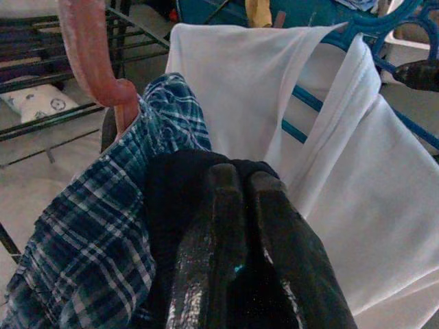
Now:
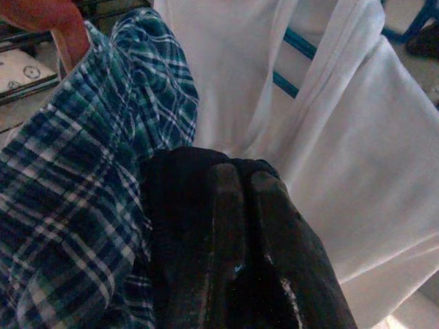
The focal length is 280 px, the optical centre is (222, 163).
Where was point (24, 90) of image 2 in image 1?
[49, 120]
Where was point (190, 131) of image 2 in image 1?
hidden
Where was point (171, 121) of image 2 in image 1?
hidden
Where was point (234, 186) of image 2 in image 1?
on the gripper
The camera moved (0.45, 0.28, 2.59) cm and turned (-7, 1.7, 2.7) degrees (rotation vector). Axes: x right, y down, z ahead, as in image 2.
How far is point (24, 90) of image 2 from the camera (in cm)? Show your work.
Match in image 1: (49, 120)
Lens distortion: small
With the camera's turn undone = (49, 120) rotated by (7, -1.7, -2.7) degrees = (30, 92)
Disparity in x = 30 - 24 = 6 px, too small to triangulate
Estimated depth ≈ 102.7 cm
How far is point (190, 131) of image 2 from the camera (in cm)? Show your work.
Match in image 1: hidden, so can't triangulate
Estimated depth ≈ 18.1 cm
